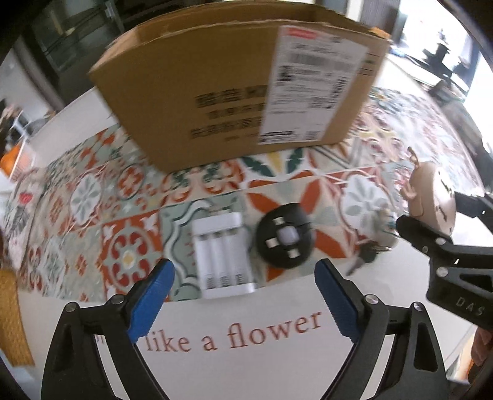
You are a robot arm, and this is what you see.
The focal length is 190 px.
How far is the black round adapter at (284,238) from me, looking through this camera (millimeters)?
Around 151 mm.
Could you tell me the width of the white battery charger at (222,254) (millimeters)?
Around 50 mm.
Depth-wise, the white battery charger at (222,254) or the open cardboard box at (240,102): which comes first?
The open cardboard box.
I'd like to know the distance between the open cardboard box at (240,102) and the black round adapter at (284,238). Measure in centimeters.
Around 11.6 cm.
